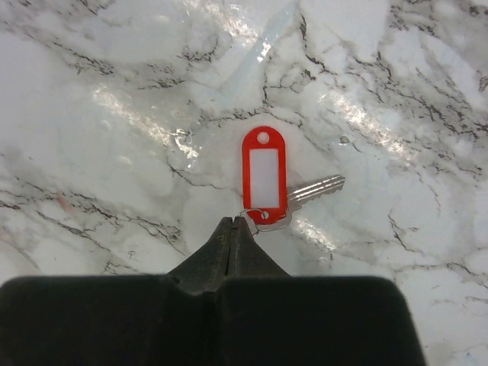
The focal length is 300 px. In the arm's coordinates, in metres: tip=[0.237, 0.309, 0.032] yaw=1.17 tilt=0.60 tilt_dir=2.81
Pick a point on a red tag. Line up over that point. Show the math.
Red tag: at (263, 145)
Spot straight below the gripper: (236, 209)
Error right in the image ~ 0.014 m
Error up in the image ~ 0.038 m
Image right, in the arm's axes = (cos(yaw), sin(yaw)) = (cos(1.17), sin(1.17)) = (0.390, 0.921)
Image up, in the arm's axes = (-sin(yaw), cos(yaw)) = (-0.921, 0.390)
Move = error right * image right + error up * image up = 0.014 * (0.390, 0.921) + 0.038 * (-0.921, 0.390) = (-0.030, 0.028) m
Target = tip + move = (0.237, 0.309) + (-0.030, 0.028) = (0.207, 0.337) m
Distance to move = sqrt((-0.030)**2 + 0.028**2) = 0.041 m
Already lined up (within 0.02 m)? 0.041 >= 0.02, so no
